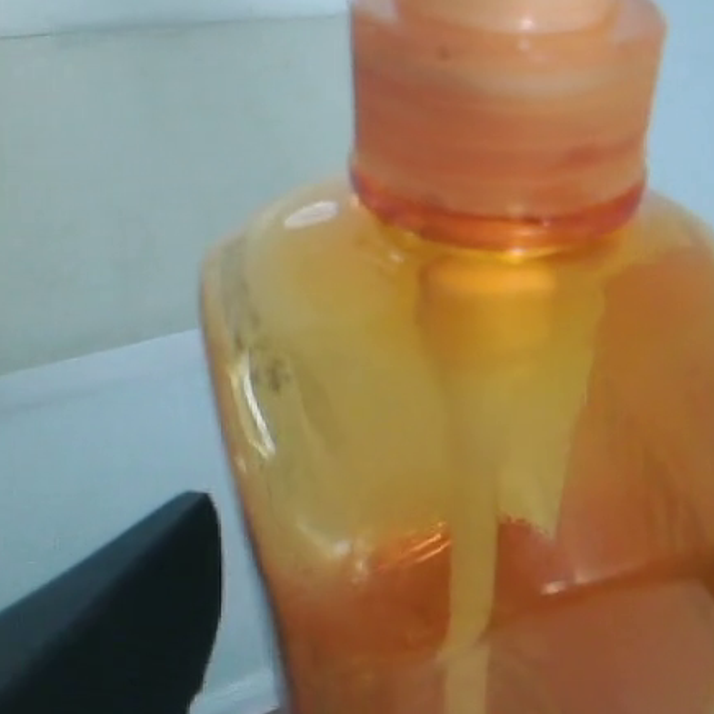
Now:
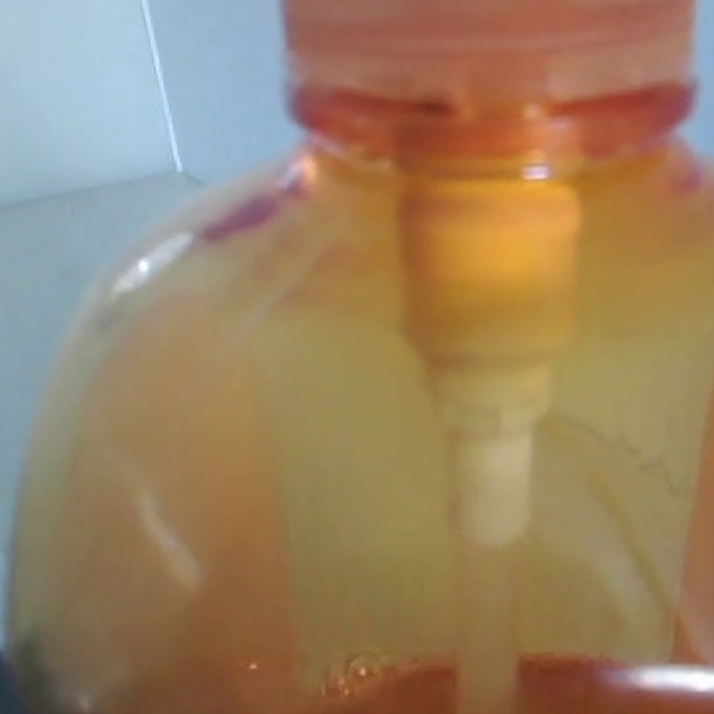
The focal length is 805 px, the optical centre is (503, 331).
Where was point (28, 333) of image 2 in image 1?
[289, 149]
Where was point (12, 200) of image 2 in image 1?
[272, 14]
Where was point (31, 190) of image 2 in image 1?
[290, 7]
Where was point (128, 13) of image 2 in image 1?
out of view
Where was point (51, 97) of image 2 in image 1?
out of view
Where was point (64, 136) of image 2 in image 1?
out of view
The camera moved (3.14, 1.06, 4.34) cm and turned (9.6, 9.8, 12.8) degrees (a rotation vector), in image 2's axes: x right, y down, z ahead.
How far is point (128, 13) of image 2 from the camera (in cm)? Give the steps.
Match in image 1: out of view, so can't triangulate
Estimated depth ~ 71.3 cm
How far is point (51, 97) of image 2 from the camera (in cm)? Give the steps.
Match in image 1: out of view, so can't triangulate
Estimated depth ~ 69.7 cm
